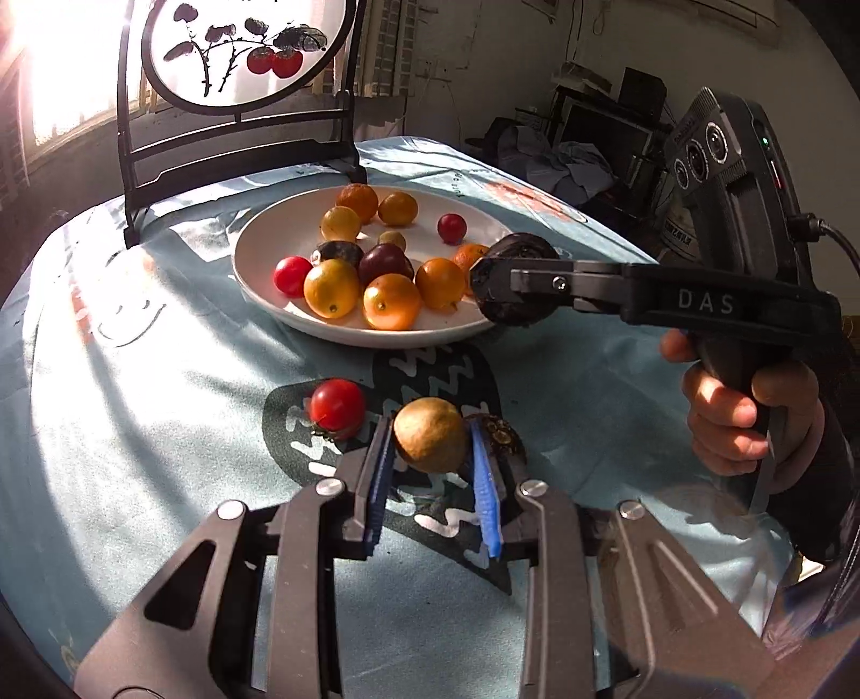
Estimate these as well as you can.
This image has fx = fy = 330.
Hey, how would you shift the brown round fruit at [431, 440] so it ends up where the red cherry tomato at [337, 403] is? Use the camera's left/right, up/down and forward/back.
Left: 0.047 metres, up: 0.004 metres, forward: 0.045 metres
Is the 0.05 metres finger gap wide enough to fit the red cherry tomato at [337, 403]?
Yes
